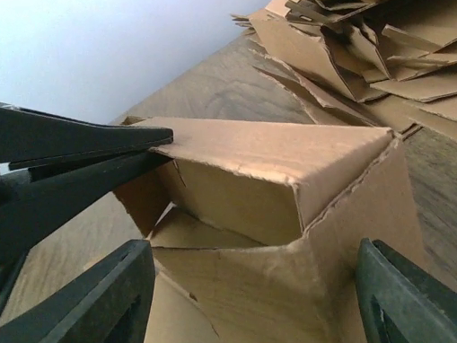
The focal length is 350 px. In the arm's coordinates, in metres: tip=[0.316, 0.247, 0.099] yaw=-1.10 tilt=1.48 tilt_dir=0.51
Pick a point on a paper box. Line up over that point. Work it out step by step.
Paper box: pixel (281, 179)
Where the gripper would land: (264, 273)
Error right in the image ≈ 0.015 m
Error up in the image ≈ 0.006 m
Image right, in the arm's axes = (cos(yaw), sin(yaw)) = (cos(-1.10), sin(-1.10)) = (0.454, -0.891)
Image up, in the arm's axes = (-sin(yaw), cos(yaw)) = (0.891, 0.454)
Move = error right * image right + error up * image up = 0.015 * (0.454, -0.891) + 0.006 * (0.891, 0.454) = (0.012, -0.011) m
New position = tip + move = (0.316, 0.247) + (0.012, -0.011) = (0.328, 0.236) m
Length of the move = sqrt(0.012^2 + (-0.011)^2) = 0.016 m
Lined up to begin with (within 0.02 m)? 0.016 < 0.02, so yes
